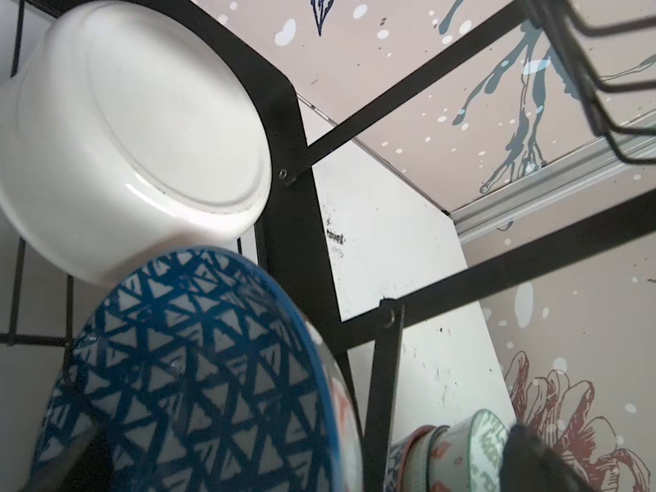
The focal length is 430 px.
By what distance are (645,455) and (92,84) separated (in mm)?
662

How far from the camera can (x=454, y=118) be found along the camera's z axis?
561 millimetres

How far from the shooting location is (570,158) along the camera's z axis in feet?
2.132

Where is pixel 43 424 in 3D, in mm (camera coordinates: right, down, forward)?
(-94, 55, 144)

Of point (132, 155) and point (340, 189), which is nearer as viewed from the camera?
point (132, 155)

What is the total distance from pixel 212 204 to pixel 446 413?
342 millimetres

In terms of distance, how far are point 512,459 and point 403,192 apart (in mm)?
476

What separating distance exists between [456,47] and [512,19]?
25 millimetres

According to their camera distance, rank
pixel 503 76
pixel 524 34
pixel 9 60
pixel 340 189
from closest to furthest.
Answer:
1. pixel 9 60
2. pixel 340 189
3. pixel 524 34
4. pixel 503 76

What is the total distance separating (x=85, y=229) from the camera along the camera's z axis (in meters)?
0.144

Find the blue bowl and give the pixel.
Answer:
(203, 409)

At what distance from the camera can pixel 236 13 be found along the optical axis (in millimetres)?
381

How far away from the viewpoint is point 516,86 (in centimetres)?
53.0

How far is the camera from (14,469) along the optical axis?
134mm

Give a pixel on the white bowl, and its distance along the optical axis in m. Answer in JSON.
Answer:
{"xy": [129, 129], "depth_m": 0.140}

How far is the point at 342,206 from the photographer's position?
0.412 meters

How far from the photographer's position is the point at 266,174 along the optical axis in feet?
0.635

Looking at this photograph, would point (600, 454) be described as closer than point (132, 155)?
No

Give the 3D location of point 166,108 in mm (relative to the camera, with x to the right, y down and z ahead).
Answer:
(-62, -50, 157)
